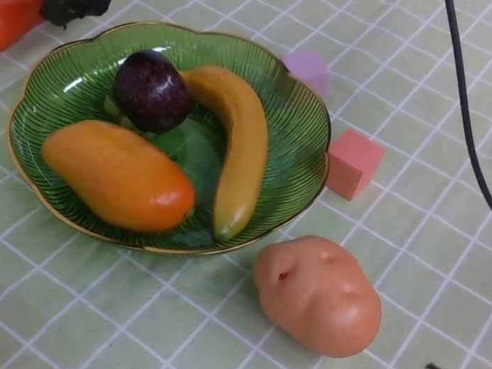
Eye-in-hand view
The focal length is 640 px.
Question: Drag the plate near column 67, row 89 horizontally toward the nearest side edge of the frame. Which of its sides is at the back, left or right?
Answer: Right.

Question: Which vertical rule-of-thirds line is the plate near column 67, row 89 nearer to: left or right?
Answer: Left.

